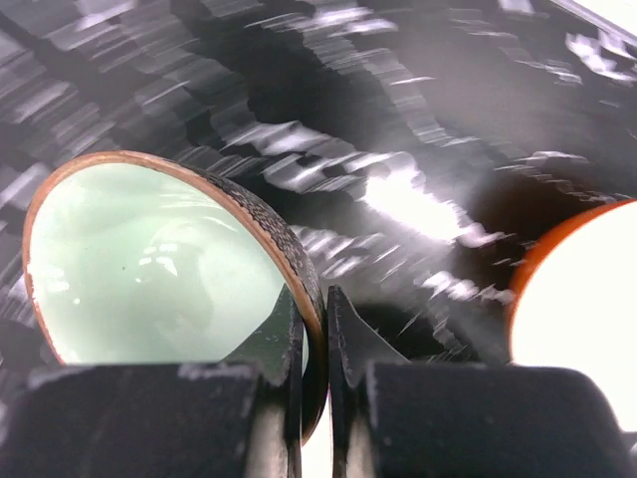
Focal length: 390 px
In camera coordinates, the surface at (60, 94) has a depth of 7.9 inches.
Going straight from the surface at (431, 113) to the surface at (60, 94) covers 7.6 inches.
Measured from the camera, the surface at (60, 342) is 6.1 inches away.
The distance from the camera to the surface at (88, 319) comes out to 6.3 inches.
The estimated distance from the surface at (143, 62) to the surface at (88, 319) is 5.1 inches.
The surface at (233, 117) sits 8.0 inches from the camera.
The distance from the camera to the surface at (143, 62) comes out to 7.7 inches.
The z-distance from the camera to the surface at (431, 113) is 7.9 inches.
